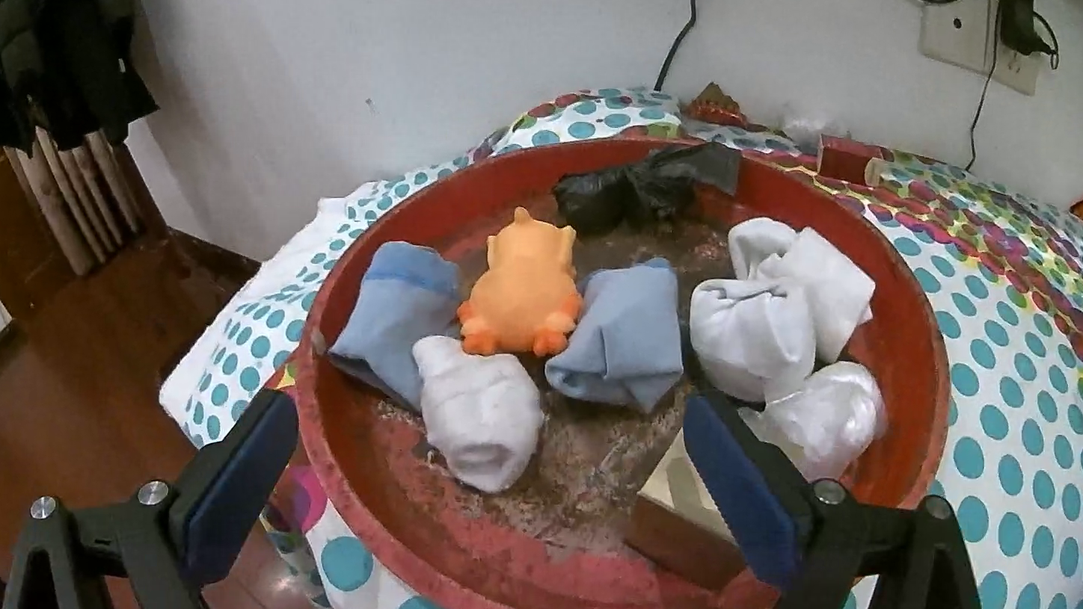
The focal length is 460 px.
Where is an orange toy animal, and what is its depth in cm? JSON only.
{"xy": [523, 305], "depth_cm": 20.2}
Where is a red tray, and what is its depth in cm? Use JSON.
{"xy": [597, 601], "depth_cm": 12.6}
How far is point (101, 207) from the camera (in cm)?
173.2
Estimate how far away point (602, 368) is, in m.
0.171
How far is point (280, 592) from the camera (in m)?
0.675
